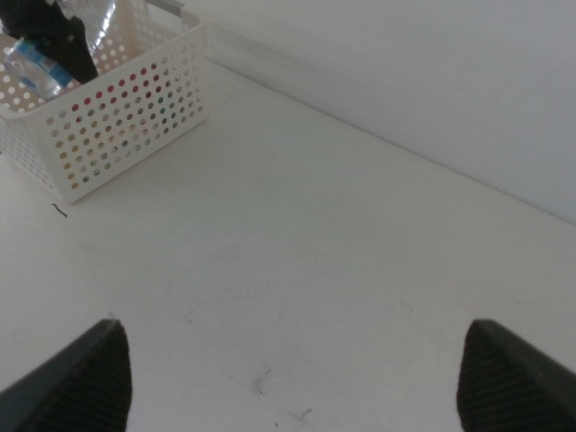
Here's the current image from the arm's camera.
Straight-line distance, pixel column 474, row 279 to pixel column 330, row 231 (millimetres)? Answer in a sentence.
In the real scene, pixel column 474, row 279 and pixel column 330, row 231 are separated by 161 mm, point to point.

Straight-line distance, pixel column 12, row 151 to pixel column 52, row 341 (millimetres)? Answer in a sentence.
In the real scene, pixel column 12, row 151 and pixel column 52, row 341 are separated by 244 mm, point to point.

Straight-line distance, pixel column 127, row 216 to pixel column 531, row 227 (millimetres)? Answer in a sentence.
In the real scene, pixel column 127, row 216 and pixel column 531, row 227 are separated by 466 mm, point to point.

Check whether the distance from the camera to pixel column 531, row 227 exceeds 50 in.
no

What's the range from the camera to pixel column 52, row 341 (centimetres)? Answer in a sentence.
Measured from the camera, pixel column 52, row 341 is 52.3 cm away.

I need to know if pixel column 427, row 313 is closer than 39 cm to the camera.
no

